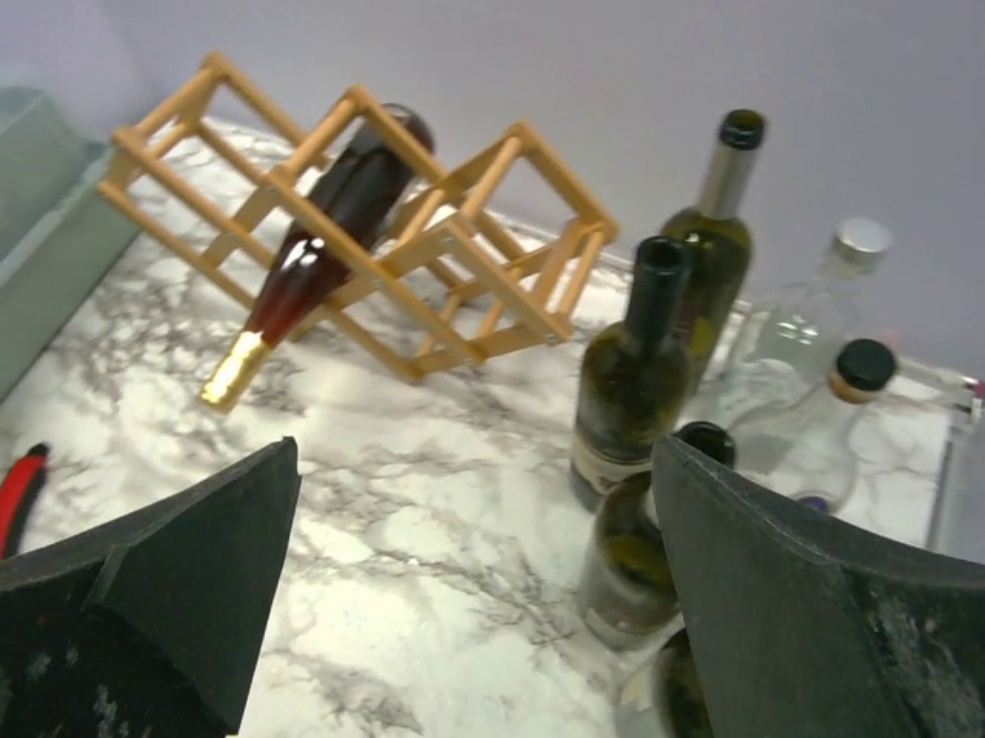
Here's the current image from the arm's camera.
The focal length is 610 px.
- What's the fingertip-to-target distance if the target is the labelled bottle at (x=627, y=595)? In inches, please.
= 9.2
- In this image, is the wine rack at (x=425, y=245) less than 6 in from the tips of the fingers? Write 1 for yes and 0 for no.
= 0
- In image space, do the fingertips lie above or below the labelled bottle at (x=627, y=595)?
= above
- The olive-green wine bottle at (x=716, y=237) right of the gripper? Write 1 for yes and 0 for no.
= 1
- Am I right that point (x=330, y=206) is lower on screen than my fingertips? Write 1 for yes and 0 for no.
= 0
